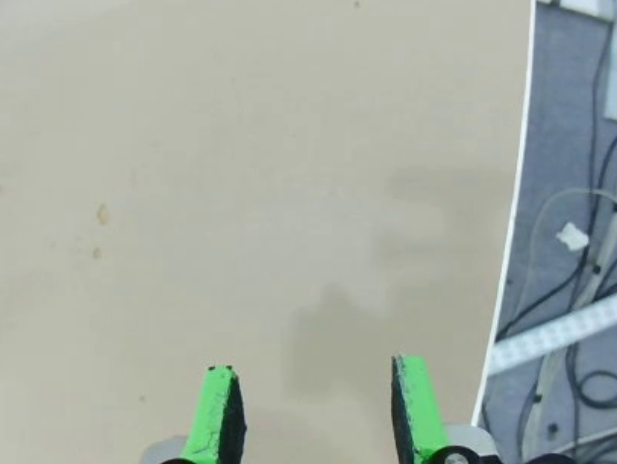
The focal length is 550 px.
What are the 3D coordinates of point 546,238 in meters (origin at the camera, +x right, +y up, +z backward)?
(0.514, -0.009, -1.117)

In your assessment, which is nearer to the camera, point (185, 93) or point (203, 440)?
point (203, 440)

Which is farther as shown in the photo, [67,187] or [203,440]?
[67,187]

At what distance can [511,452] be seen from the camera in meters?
1.13

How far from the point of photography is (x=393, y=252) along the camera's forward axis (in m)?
0.28

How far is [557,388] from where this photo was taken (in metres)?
1.12

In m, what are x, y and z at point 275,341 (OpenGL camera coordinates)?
(-0.018, -0.059, -0.294)

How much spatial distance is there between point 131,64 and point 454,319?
22.9cm

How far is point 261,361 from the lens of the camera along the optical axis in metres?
0.29

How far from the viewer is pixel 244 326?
11.62 inches

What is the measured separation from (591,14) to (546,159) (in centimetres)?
37.6

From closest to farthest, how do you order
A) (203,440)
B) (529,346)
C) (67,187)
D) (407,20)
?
(203,440), (407,20), (67,187), (529,346)

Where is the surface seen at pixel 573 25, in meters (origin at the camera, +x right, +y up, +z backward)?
(0.600, 0.480, -1.097)

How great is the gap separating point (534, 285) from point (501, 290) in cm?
93.0

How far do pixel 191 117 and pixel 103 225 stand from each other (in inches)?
3.12

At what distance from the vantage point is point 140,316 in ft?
0.99

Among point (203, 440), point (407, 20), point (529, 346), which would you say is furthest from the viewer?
point (529, 346)

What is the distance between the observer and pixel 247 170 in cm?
29.1

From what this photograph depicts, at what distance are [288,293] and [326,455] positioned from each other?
0.10 meters

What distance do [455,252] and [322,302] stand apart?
0.247 feet

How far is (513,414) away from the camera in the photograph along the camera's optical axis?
113.3 centimetres

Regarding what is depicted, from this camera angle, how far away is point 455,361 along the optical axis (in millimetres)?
284
